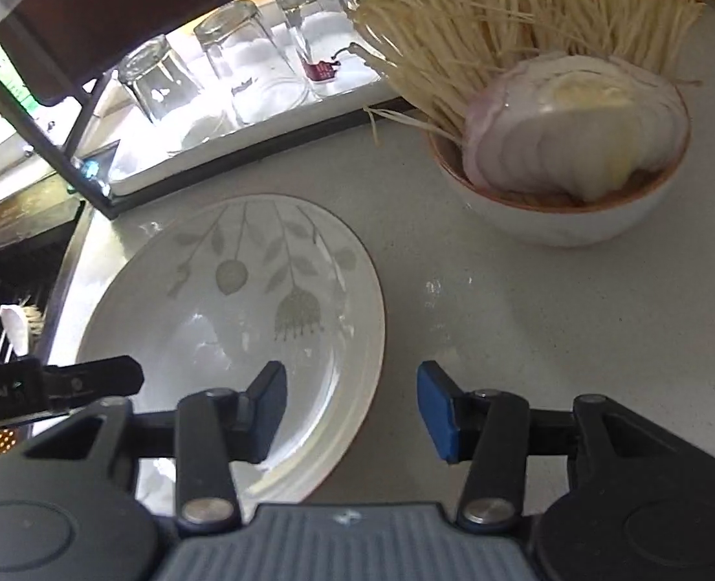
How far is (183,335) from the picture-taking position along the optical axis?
280mm

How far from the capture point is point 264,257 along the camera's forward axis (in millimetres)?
275

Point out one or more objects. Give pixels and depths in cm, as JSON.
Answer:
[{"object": "white bowl", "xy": [563, 214], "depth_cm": 16.3}]

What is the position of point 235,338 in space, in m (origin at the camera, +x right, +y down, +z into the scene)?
(-0.069, 0.028, 0.266)

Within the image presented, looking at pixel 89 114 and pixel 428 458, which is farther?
pixel 89 114

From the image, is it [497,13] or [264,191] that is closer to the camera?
[497,13]

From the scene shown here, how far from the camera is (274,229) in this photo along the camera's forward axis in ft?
0.871

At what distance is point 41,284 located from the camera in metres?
0.465

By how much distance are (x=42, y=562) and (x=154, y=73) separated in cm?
39.0

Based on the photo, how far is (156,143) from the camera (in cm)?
37.8

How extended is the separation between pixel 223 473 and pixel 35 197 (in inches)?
21.75

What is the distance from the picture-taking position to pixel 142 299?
283mm

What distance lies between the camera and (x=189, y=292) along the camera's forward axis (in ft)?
0.947

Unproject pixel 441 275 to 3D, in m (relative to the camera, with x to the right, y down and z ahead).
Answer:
(0.043, -0.007, 0.243)

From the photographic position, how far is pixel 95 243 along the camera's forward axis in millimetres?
367

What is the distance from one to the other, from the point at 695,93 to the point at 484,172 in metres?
0.209

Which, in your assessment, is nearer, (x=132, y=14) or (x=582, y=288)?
(x=582, y=288)

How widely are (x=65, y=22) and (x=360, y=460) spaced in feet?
1.201
